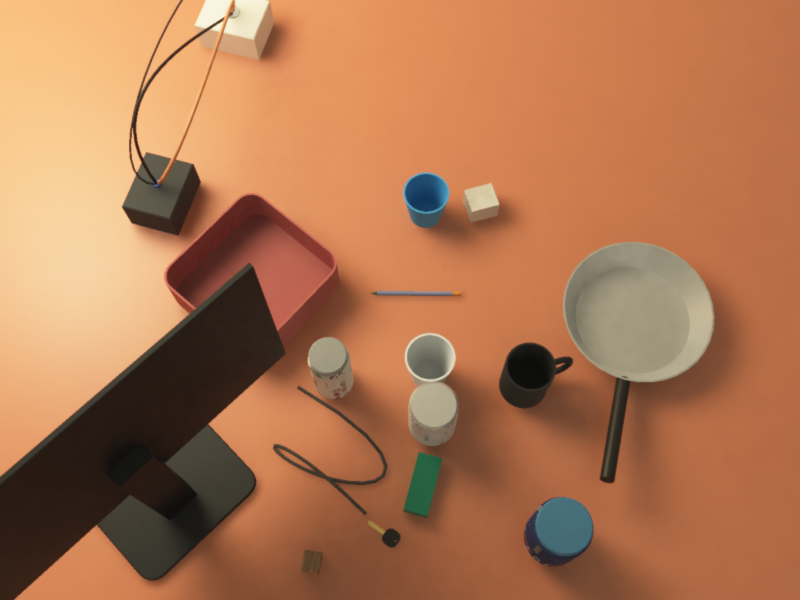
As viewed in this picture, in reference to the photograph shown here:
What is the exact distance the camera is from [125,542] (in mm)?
1389

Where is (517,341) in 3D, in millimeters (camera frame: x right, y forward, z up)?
(191, 1515, -67)

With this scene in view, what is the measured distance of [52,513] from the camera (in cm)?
112.2

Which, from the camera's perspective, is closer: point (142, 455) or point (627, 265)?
point (142, 455)

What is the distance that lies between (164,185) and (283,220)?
208 millimetres

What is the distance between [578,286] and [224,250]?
1.947ft

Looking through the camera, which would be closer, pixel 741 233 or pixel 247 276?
pixel 247 276

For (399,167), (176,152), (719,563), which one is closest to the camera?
(719,563)

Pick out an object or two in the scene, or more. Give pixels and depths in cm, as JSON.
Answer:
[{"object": "bin", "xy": [272, 258], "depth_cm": 156.7}, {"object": "cup", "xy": [429, 358], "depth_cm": 149.5}]

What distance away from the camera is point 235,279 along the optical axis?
105.4 centimetres

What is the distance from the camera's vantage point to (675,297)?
60.54 inches

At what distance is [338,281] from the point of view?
1541mm

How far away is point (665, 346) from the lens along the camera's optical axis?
1.506 meters

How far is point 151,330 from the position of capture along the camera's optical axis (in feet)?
4.999

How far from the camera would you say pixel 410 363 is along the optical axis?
1.451 meters

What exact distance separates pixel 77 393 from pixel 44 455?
0.506 m

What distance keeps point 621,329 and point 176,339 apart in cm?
77.4

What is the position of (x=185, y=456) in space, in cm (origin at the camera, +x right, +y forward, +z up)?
(-33.0, 143.7, -24.1)
